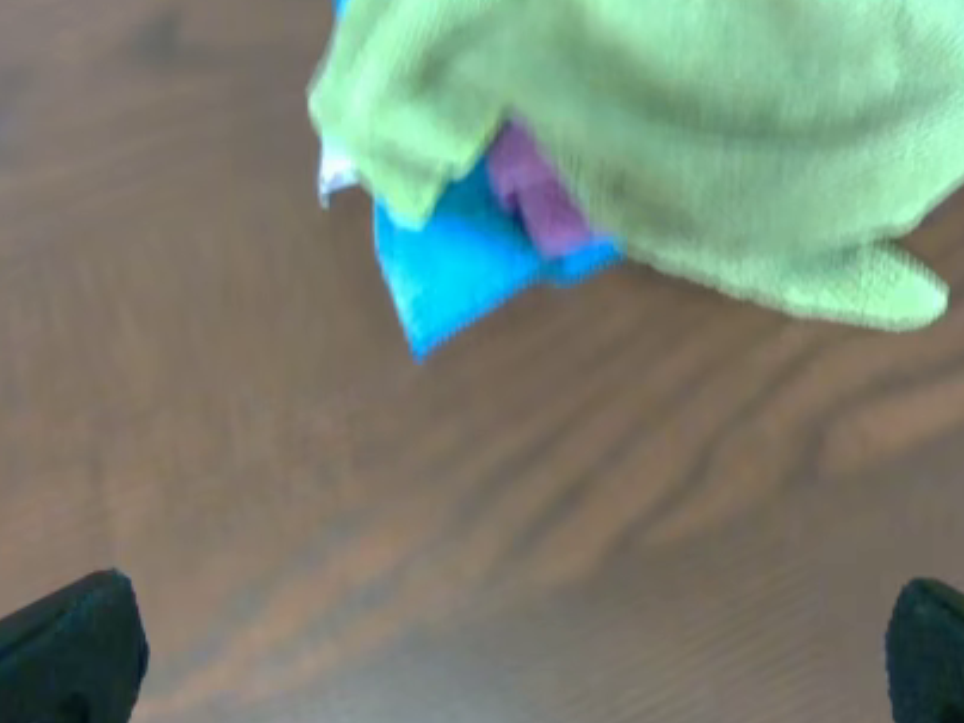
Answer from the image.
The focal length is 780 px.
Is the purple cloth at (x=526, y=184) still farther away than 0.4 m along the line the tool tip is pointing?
no
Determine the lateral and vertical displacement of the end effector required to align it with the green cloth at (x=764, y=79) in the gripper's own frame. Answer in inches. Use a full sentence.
The in-plane displacement from the gripper axis to the green cloth at (x=764, y=79) amounts to 2.9 in right and 2.0 in up.
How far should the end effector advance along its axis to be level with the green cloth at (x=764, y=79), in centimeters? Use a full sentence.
The approach depth from the fingertips to the green cloth at (x=764, y=79) is about 16.6 cm.
